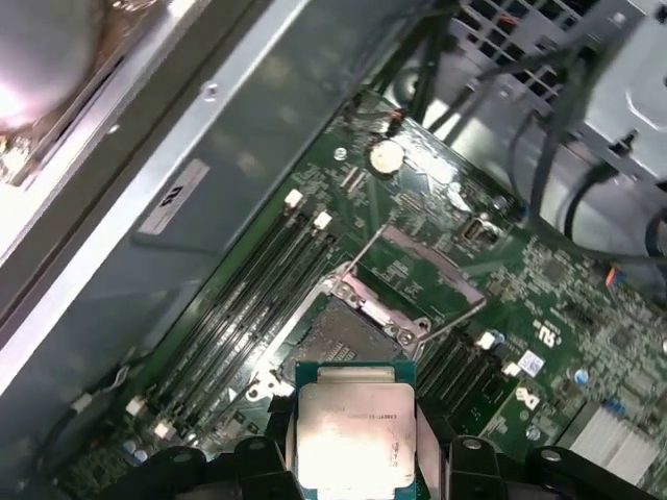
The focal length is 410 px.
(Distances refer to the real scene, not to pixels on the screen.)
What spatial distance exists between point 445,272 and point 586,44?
0.451 ft

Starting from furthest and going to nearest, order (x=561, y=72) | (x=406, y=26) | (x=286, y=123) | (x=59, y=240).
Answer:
(x=406, y=26)
(x=561, y=72)
(x=286, y=123)
(x=59, y=240)

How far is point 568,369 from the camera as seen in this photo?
0.249 m

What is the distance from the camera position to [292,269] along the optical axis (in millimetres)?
248

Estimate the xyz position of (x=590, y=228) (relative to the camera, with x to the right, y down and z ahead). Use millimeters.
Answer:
(168, -18, 265)

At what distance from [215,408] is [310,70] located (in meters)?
0.197

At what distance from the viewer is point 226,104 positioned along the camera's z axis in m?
0.102

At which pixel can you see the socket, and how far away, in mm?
(339, 338), 247 mm

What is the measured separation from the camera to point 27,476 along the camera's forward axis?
0.195 meters

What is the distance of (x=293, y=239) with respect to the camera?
0.247m

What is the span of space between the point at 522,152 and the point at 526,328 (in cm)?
11.3

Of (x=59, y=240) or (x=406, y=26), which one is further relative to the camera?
(x=406, y=26)

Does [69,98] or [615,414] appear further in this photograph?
[69,98]

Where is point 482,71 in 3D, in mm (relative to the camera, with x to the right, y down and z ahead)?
(99, -122, 270)

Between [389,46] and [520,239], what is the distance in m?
0.145

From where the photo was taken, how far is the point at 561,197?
266 mm

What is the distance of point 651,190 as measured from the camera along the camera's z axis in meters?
0.262

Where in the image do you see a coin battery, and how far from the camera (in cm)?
[388, 156], 24.6 cm

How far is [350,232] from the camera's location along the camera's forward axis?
0.251 meters
